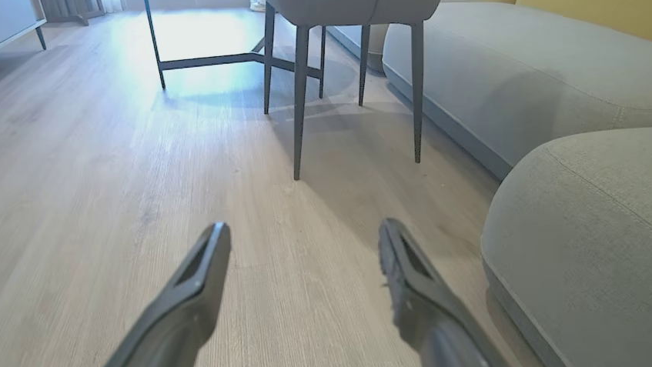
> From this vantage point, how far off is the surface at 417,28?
103 centimeters.
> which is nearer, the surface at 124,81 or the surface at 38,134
The surface at 38,134.
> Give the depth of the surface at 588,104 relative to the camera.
77 centimeters.
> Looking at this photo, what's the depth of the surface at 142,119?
140 centimeters.
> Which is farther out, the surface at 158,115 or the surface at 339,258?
The surface at 158,115.
